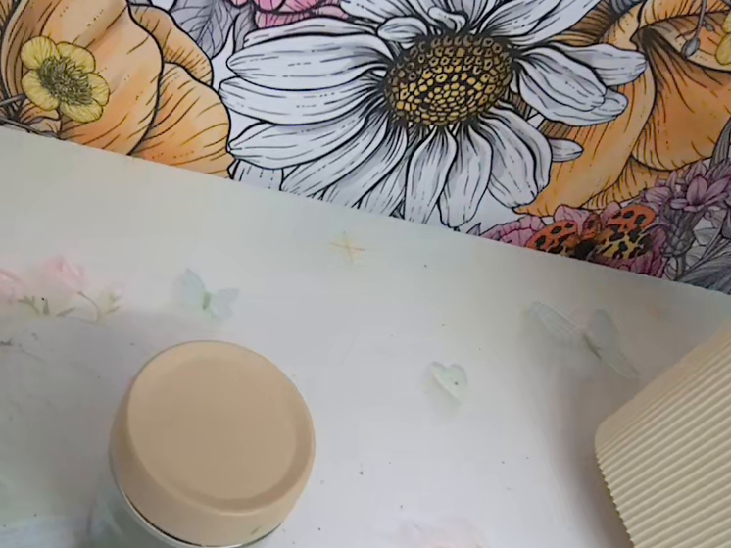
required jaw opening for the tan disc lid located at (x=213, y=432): 7.7 cm
